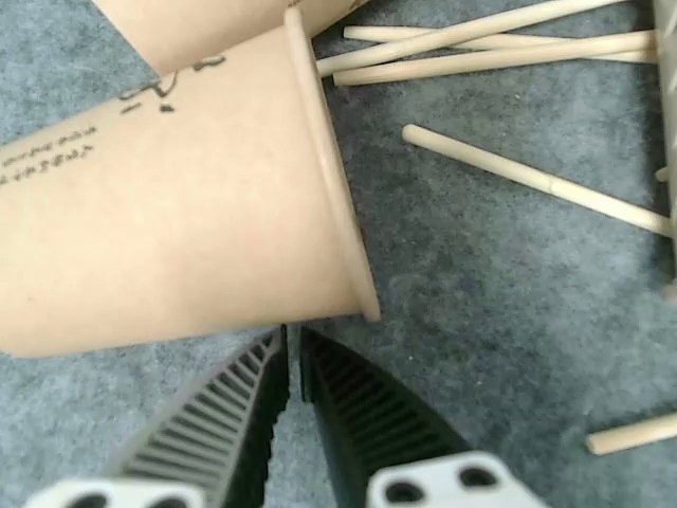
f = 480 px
The spot at pixel (x=392, y=285) or the spot at pixel (x=282, y=392): which one is farther away from the camera?
A) the spot at pixel (x=282, y=392) B) the spot at pixel (x=392, y=285)
-> B)
Looking from the camera, how much further away is the spot at pixel (x=519, y=479) than the spot at pixel (x=208, y=196)?
A) 4.6 cm B) 20.6 cm C) 2.1 cm D) 9.7 cm
-> A)
Could you estimate how far the spot at pixel (x=421, y=181) is from the camera?
A) 14.8 cm B) 7.8 cm C) 4.1 cm
-> A)
Let me know the depth of the spot at pixel (x=35, y=363).
A) 20.2 cm B) 6.7 cm C) 9.6 cm D) 13.9 cm
-> D)
depth from camera for the spot at pixel (x=537, y=271)
A) 6.8 cm B) 29.9 cm C) 14.3 cm
-> C)
